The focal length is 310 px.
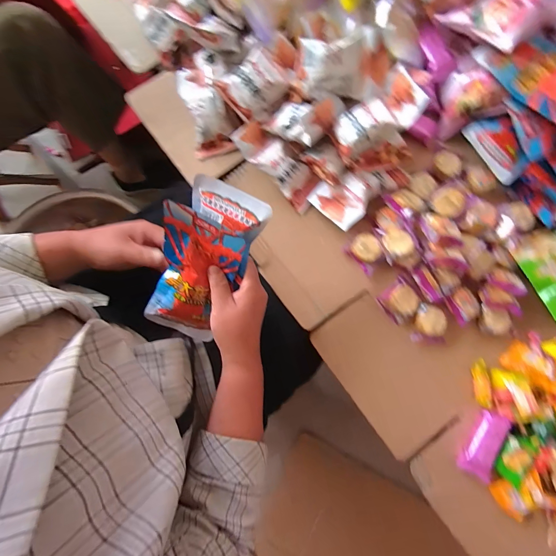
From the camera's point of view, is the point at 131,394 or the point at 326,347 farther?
the point at 326,347

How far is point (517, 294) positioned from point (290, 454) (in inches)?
30.42

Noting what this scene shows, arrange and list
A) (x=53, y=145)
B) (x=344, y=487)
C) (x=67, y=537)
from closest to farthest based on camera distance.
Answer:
(x=67, y=537) < (x=344, y=487) < (x=53, y=145)

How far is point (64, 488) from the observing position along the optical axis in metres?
0.20

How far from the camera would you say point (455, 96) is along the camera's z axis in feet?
1.57

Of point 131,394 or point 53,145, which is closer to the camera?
point 131,394

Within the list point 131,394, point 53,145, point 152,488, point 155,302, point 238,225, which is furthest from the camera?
point 53,145

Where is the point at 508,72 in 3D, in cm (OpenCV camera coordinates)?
(32.0, -28.6, 43.1)

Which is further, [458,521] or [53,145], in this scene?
[53,145]

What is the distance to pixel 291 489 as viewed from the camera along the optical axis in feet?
2.93

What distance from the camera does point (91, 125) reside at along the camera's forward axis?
0.74m

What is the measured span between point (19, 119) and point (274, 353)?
0.74 meters

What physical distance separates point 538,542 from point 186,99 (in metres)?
0.80

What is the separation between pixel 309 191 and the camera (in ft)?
1.58

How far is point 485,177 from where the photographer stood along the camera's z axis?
0.48m

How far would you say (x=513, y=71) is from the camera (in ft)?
1.41

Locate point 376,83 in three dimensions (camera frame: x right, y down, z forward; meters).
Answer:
(0.134, -0.266, 0.425)

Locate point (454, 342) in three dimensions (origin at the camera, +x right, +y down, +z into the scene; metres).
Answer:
(0.282, 0.104, 0.495)

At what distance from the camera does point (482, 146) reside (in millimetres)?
470

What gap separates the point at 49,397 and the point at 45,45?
70.4 centimetres

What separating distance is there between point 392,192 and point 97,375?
0.44 meters

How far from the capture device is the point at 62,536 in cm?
19.2

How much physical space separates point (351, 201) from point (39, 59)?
663mm
